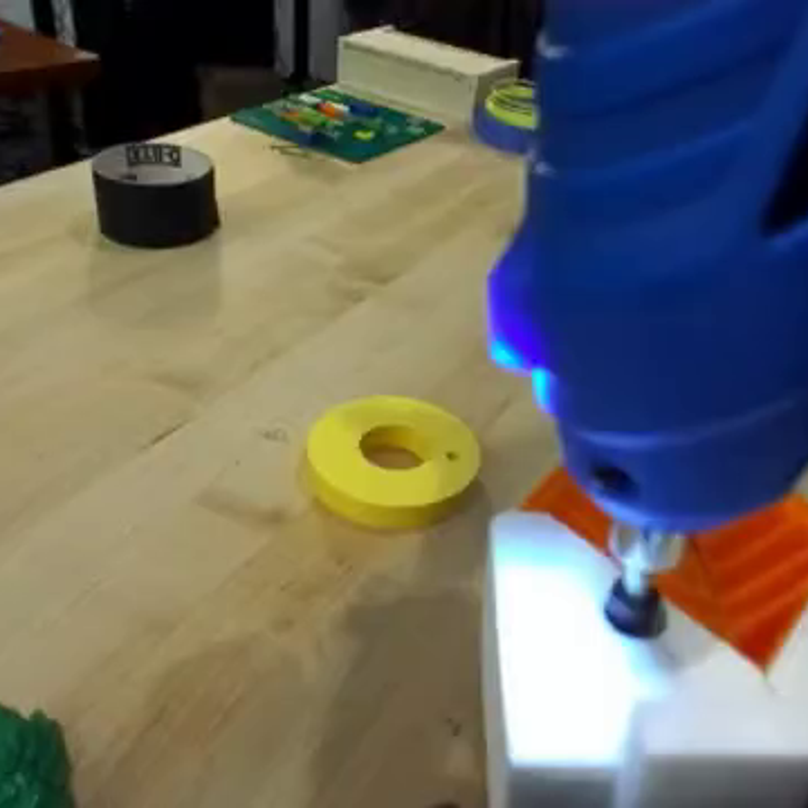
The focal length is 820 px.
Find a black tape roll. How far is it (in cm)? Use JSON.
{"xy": [158, 191], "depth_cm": 57.0}
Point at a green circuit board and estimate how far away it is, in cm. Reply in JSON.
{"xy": [331, 120], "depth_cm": 86.2}
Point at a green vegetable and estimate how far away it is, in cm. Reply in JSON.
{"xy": [10, 759], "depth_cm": 25.8}
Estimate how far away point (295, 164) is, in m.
0.76
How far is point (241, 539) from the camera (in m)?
0.38
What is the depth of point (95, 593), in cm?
34.3
